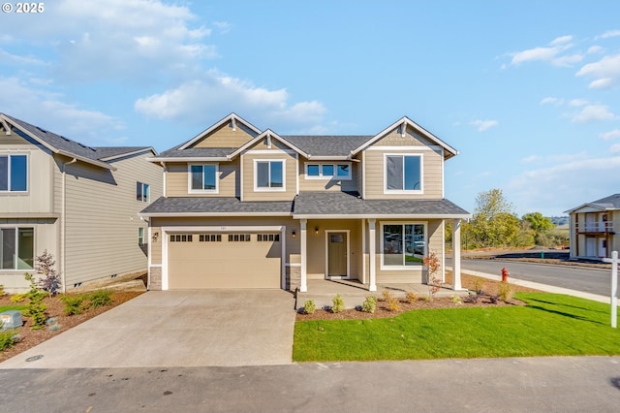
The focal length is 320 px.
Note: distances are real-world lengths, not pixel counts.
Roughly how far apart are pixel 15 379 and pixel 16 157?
34.2ft

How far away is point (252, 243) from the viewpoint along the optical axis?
1324cm

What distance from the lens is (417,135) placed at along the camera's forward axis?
1369cm

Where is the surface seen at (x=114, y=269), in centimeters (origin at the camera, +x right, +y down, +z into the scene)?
(-998, 320, 1619)

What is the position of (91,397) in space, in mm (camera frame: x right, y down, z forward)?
(-3596, 3150, 5211)

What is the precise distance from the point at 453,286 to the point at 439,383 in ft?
24.7

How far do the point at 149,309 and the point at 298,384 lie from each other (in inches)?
272

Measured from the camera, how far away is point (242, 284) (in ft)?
43.2

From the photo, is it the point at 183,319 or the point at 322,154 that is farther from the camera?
the point at 322,154

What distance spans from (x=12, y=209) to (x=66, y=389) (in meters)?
10.6

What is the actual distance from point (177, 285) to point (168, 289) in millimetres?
404

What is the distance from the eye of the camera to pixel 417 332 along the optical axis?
7.81 metres

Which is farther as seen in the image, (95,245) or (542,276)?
(542,276)

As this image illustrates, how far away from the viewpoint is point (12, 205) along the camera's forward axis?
1242 centimetres

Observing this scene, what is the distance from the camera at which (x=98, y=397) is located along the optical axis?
520cm

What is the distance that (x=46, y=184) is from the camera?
1248 cm

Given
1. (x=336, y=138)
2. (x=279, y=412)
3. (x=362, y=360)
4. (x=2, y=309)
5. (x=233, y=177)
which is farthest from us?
(x=336, y=138)

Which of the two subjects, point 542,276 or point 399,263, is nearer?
point 399,263

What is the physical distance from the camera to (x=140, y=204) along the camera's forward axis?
62.2 feet

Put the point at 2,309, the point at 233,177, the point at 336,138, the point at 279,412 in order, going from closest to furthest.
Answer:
the point at 279,412 < the point at 2,309 < the point at 233,177 < the point at 336,138

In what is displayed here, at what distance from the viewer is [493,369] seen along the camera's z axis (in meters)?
6.09

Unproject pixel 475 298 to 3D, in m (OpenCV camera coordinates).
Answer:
(5.47, 3.03, 10.48)

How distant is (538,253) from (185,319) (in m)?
36.7
